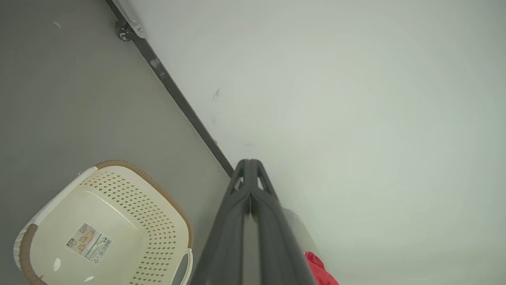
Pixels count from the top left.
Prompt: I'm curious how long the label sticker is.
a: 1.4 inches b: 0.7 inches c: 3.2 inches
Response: c: 3.2 inches

